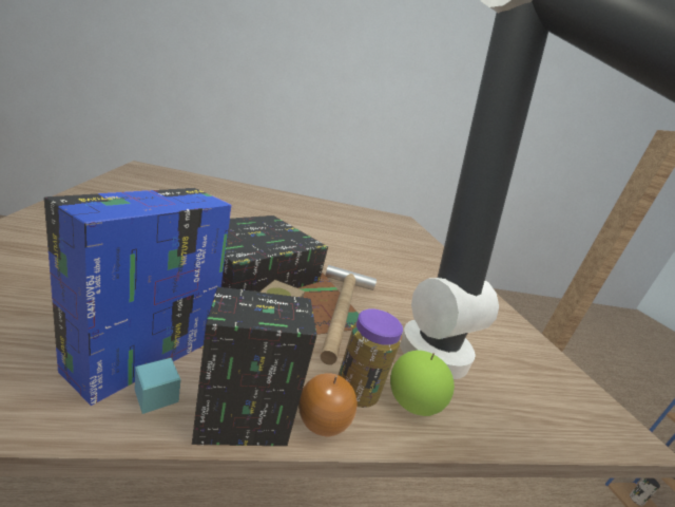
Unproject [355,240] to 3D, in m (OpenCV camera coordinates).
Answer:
(0.056, -0.040, 1.033)

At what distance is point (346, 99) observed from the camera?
257.4 centimetres

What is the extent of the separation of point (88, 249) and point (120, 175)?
91.6 centimetres

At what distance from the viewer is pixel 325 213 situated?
3.981 feet

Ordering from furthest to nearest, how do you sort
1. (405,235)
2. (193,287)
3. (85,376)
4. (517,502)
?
1. (517,502)
2. (405,235)
3. (193,287)
4. (85,376)

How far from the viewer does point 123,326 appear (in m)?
0.35

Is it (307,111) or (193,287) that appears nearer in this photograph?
(193,287)

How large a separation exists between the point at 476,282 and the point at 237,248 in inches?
15.15

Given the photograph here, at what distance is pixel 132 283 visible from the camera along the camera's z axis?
33.5 centimetres

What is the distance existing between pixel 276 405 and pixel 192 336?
0.17 metres

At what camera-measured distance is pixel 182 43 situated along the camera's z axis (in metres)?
2.26

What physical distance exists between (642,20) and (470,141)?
0.648 ft

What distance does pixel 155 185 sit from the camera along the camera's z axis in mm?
1044

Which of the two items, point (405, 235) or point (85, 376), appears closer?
point (85, 376)

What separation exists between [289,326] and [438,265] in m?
0.78

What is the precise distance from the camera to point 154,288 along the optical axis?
36.0 cm

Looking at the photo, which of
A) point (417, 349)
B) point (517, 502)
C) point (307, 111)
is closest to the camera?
point (417, 349)

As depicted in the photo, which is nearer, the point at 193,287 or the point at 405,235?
the point at 193,287

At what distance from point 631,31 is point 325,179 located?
2.51 m

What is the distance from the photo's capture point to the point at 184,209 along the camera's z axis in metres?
0.35

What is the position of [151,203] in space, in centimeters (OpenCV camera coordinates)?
(-19.0, -5.1, 34.9)

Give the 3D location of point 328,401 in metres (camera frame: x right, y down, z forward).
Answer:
(-0.009, 0.157, 0.361)

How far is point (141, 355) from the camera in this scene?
38.1 centimetres
